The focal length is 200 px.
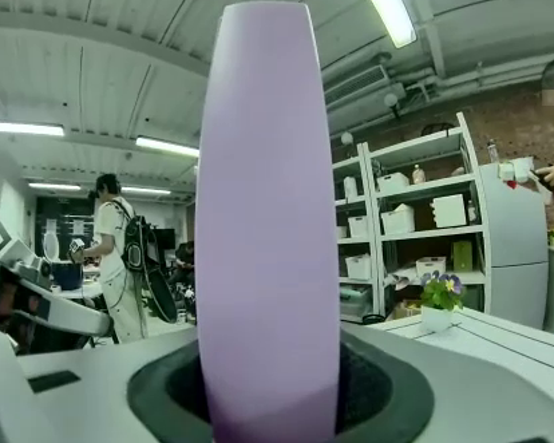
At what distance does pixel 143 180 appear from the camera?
4860mm

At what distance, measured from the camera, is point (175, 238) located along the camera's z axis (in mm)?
6611

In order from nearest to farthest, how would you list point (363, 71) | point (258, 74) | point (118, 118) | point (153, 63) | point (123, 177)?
point (258, 74) → point (153, 63) → point (363, 71) → point (118, 118) → point (123, 177)

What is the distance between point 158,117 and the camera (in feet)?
8.472

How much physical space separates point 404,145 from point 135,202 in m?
7.036

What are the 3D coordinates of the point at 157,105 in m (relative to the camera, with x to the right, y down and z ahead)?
(-1.638, -1.594, 2.320)

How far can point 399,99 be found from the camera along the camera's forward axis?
2.013 meters

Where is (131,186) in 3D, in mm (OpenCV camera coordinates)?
(-3813, -919, 4637)

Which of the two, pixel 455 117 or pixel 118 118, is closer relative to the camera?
pixel 455 117

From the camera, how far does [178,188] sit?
556.6cm

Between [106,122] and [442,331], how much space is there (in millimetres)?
4032

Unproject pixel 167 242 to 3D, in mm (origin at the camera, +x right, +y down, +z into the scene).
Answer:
(-3727, 728, 6427)

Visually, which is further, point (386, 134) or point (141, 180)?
point (141, 180)

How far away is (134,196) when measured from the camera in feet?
18.591

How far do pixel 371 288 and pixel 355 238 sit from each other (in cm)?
57.8

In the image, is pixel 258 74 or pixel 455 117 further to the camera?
pixel 455 117

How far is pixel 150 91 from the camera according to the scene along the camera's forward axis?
2.043m

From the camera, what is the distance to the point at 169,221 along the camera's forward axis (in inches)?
256.45

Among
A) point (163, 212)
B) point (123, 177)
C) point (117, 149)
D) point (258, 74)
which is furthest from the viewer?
point (163, 212)

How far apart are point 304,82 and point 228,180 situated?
0.053 meters

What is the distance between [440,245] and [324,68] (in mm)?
2442

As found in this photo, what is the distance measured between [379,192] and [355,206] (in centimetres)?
57.2

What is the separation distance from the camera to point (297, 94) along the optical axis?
7.6cm
